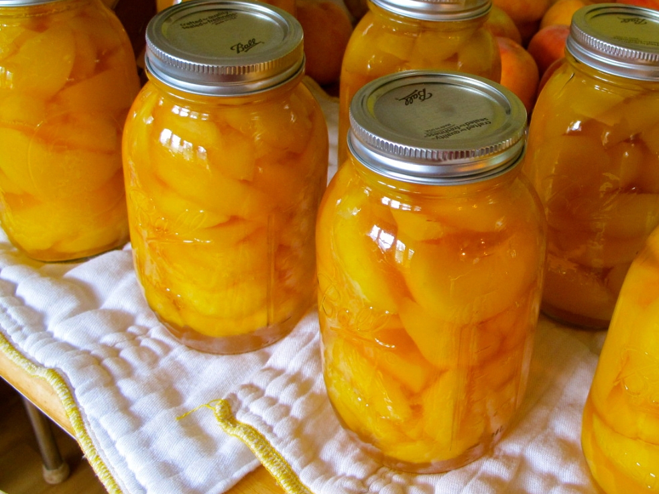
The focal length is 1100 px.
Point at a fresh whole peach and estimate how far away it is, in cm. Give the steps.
Location: (323, 37)
Edges: (319, 0), (328, 83)
Apparent span = √((328 − 319)² + (83 − 0)²) = 83 px
Physical span ≈ 5.7 cm
Distance from the camera = focal length × physical span / apparent span = 1100 × 5.7 / 83 = 75.5 cm
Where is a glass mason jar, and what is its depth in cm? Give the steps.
Location: (429, 270)
Edges: (422, 472), (438, 74)
Apparent span = √((438 − 422)² + (472 − 74)²) = 398 px
Physical span ≈ 16.7 cm
Distance from the camera = focal length × physical span / apparent span = 1100 × 16.7 / 398 = 46.2 cm
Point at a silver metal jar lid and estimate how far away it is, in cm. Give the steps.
Location: (436, 127)
Edges: (350, 123), (524, 131)
Apparent span = √((524 − 350)² + (131 − 123)²) = 174 px
Physical span ≈ 7.0 cm
Distance from the camera = focal length × physical span / apparent span = 1100 × 7.0 / 174 = 44.3 cm
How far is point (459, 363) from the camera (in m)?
0.469
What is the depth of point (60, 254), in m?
0.604
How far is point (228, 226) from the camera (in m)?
0.508
